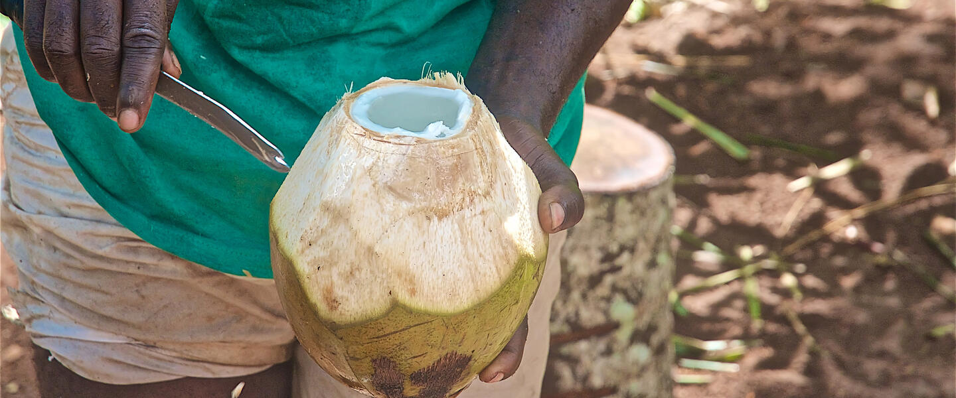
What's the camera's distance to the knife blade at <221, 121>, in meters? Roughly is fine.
0.84m
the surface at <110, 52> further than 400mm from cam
Yes
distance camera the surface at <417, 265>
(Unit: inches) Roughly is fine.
31in
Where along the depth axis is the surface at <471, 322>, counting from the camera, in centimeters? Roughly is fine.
82cm
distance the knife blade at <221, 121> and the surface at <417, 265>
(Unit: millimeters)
155mm
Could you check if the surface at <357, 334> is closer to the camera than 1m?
Yes
